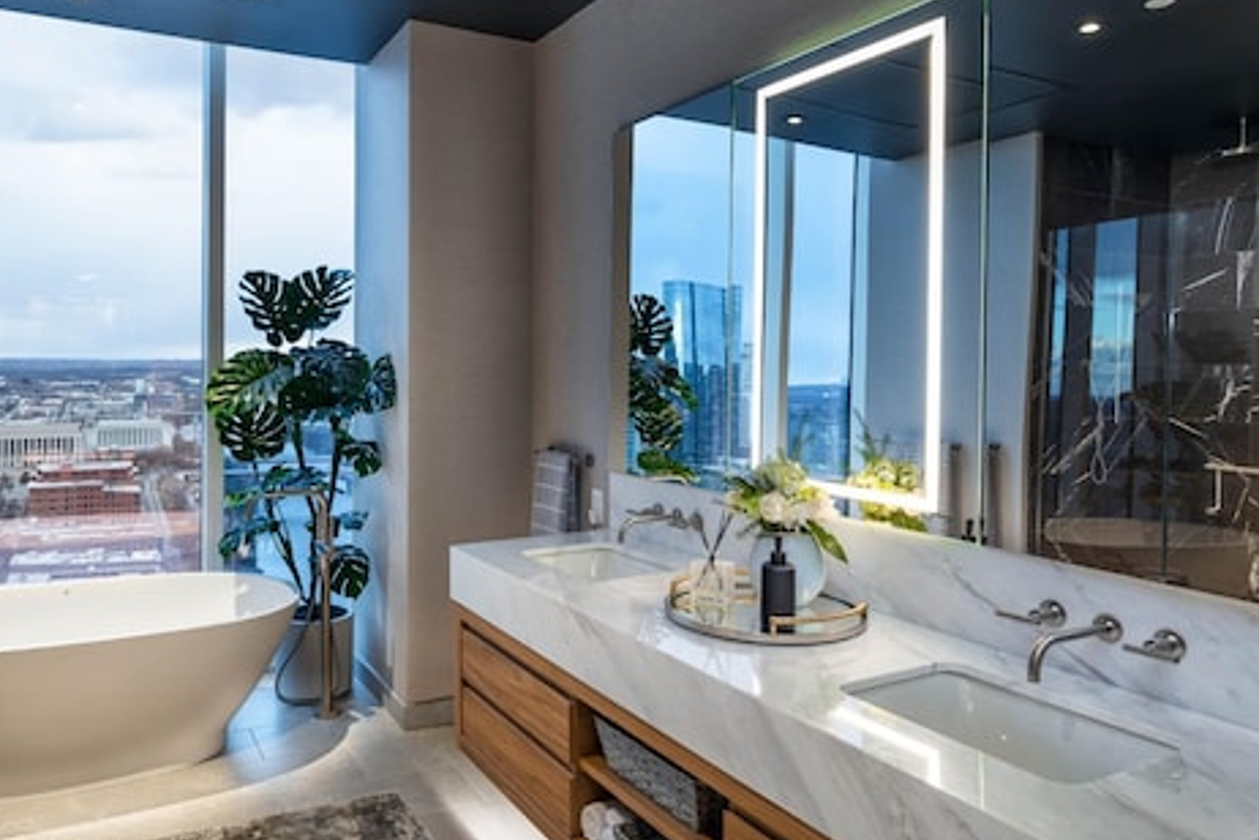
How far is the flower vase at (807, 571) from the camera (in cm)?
216.2
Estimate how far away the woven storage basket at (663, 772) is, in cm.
207.0
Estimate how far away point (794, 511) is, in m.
2.17
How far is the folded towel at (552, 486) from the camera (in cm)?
347.7
